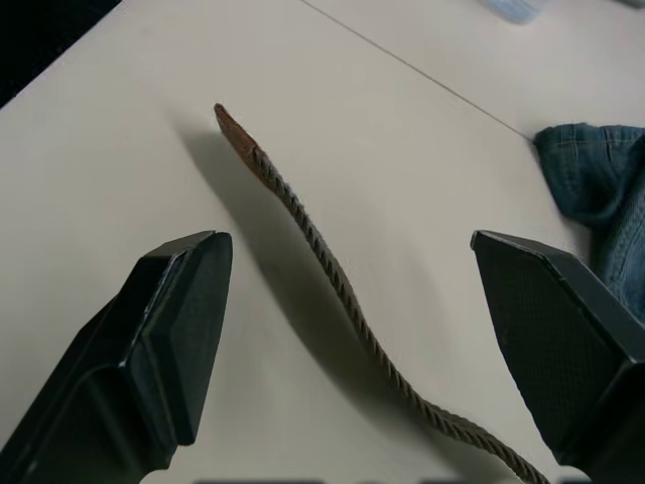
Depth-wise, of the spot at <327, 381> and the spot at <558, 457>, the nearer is the spot at <558, 457>.
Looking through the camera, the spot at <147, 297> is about 6.4 centimeters away.
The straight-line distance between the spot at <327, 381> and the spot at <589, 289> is 10.3 centimeters.
